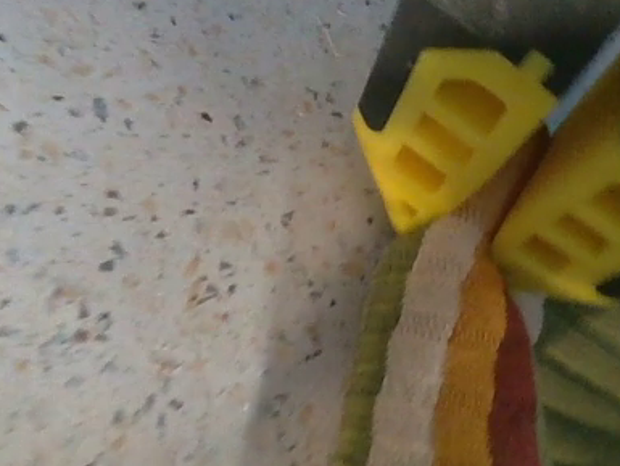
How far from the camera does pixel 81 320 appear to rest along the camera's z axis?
111mm

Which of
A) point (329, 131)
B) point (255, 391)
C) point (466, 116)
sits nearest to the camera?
point (466, 116)

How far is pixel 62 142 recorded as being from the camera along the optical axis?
11.8cm

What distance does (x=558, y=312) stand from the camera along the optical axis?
151 mm

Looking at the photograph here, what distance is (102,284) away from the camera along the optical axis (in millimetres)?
114

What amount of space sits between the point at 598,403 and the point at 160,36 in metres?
0.134

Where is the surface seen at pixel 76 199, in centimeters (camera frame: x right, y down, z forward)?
(-4.0, -0.6, 11.6)

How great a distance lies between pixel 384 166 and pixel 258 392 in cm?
4.9

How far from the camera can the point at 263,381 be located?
12.3cm

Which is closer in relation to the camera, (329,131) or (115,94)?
(115,94)

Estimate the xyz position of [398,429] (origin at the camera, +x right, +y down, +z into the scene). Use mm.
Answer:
(15, 33, 104)

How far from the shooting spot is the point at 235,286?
0.126 meters

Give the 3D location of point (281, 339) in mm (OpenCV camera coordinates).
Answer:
(-6, 21, 127)

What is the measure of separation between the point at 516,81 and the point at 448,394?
0.053 m

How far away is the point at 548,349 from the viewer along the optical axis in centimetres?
14.9

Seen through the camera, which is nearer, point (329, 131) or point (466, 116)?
point (466, 116)

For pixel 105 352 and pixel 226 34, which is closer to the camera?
pixel 105 352

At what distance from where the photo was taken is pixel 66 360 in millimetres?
108

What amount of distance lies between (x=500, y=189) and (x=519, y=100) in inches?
1.42

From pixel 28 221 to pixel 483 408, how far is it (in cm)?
8.3

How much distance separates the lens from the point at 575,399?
0.149 meters

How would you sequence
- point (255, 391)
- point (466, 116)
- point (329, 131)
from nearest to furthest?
1. point (466, 116)
2. point (255, 391)
3. point (329, 131)
